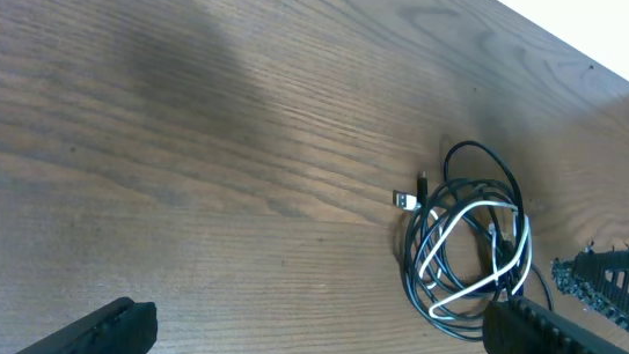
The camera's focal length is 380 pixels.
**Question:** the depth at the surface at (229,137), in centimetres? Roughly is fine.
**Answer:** 29 centimetres

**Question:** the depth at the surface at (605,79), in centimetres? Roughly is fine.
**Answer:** 70 centimetres

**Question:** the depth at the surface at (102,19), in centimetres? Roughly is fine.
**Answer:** 26 centimetres

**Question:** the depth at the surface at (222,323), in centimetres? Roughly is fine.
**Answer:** 25 centimetres

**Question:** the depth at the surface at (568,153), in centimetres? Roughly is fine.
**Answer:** 56 centimetres

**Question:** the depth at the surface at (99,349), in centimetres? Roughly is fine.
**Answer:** 8 centimetres

